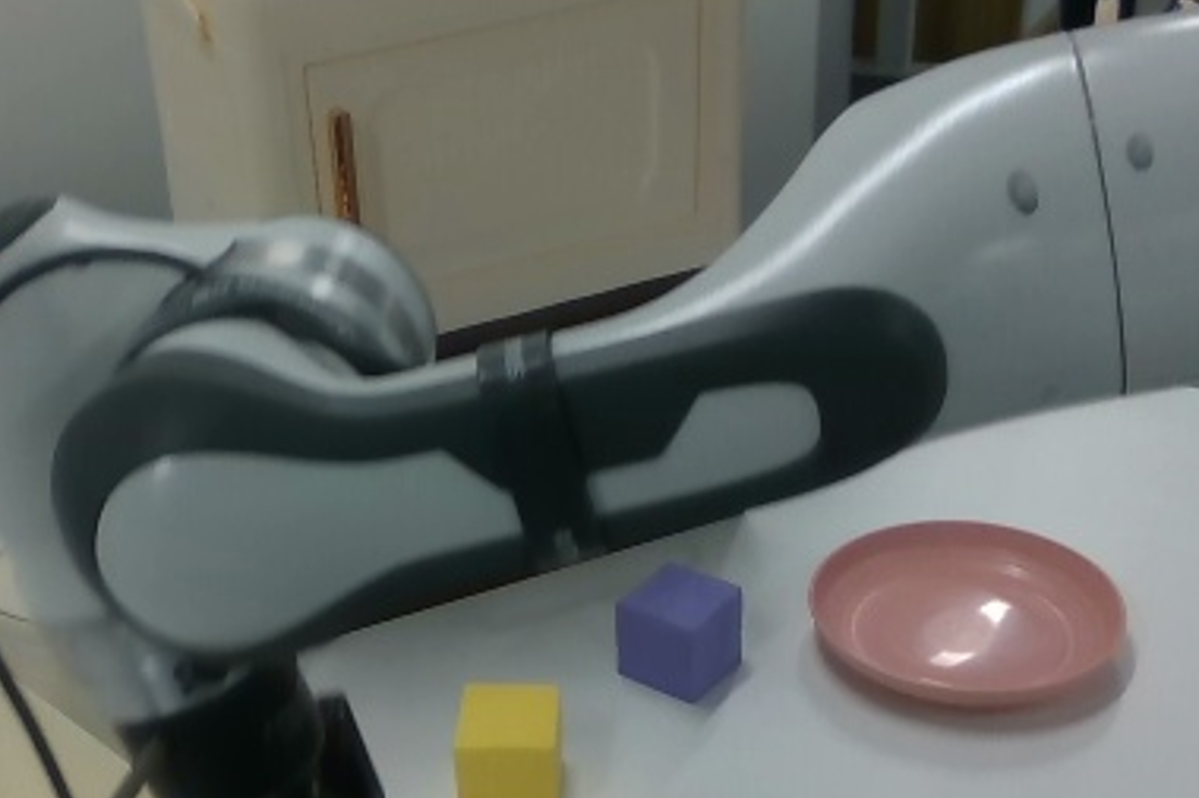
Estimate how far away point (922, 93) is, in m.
0.558
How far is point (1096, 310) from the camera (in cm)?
53.4
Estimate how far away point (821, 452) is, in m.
0.533
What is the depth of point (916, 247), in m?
0.525
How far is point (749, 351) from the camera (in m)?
0.520
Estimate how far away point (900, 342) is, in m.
0.520
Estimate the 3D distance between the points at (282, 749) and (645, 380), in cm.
25.5
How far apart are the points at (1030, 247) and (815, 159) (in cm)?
6.7
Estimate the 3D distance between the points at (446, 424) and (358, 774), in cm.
31.5
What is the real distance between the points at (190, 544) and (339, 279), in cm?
11.5
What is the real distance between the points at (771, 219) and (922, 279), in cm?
4.6
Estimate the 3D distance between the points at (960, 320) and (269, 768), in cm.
31.2
